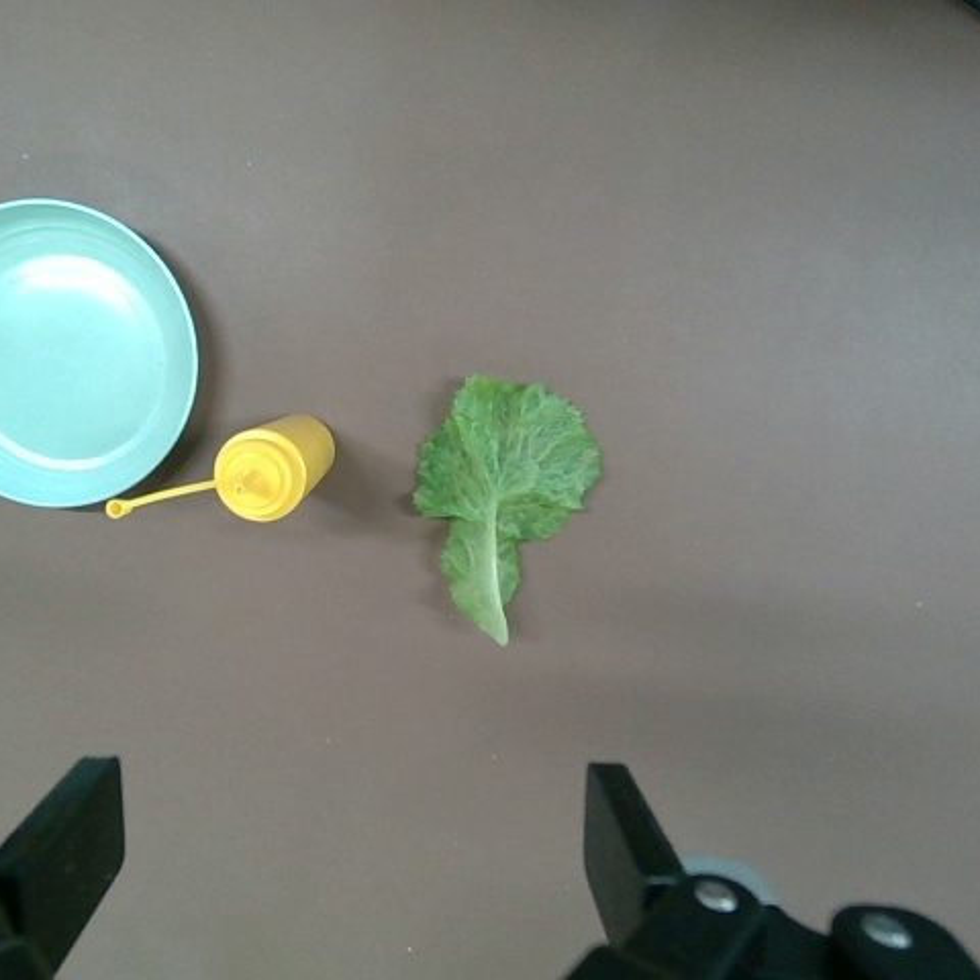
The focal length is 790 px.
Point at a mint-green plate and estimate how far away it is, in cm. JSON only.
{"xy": [47, 327], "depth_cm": 52.9}
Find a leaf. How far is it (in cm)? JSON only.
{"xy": [511, 468], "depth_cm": 51.9}
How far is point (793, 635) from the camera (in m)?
0.548
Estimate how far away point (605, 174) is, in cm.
50.6
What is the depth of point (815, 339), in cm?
51.6
